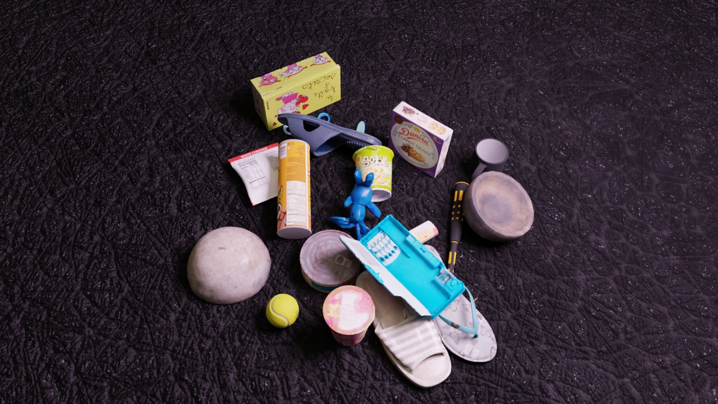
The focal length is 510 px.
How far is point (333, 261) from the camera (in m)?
1.082
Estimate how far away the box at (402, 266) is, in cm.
103.4
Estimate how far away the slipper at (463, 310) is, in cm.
103.8
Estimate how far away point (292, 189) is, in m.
1.125
